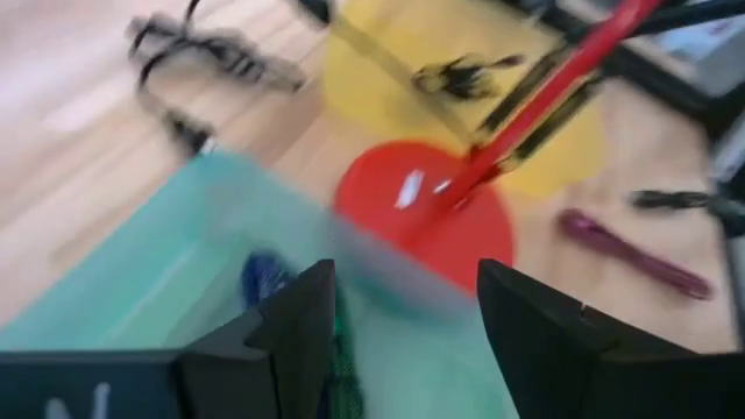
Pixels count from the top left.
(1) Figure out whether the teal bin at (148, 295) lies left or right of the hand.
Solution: left
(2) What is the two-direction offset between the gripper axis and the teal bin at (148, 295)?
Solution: left 5.7 in, down 2.6 in
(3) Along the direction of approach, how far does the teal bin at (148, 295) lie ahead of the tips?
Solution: 3.7 in
